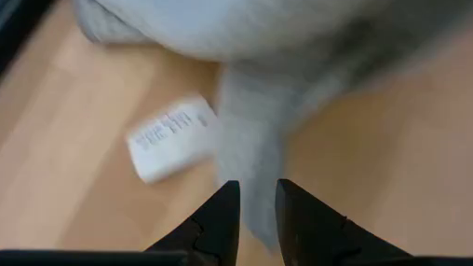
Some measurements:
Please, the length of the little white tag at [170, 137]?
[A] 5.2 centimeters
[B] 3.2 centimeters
A
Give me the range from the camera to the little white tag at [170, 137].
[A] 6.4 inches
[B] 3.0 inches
A
